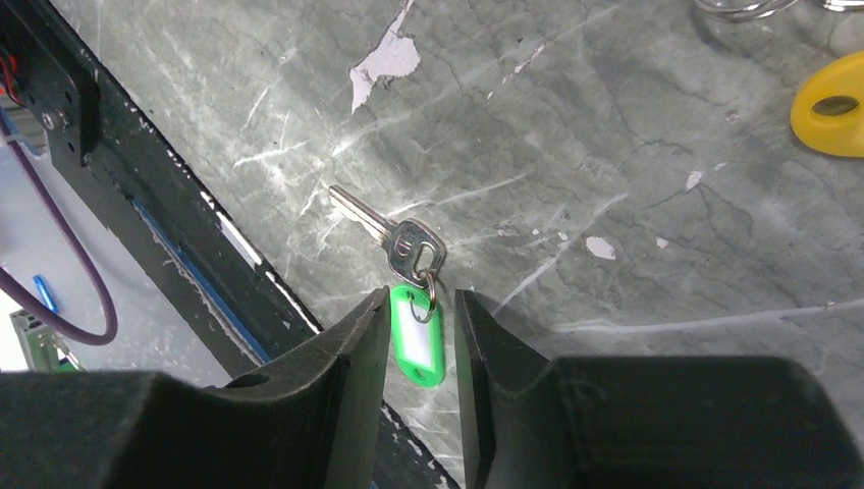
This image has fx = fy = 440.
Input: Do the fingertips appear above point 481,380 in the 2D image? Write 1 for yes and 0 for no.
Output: 1.
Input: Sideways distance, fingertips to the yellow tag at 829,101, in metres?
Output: 0.075 metres right, roughly.
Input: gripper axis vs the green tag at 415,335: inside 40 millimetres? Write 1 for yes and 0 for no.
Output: 1
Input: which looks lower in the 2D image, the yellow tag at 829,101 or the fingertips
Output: In the 2D image, the fingertips appear lower than the yellow tag at 829,101.
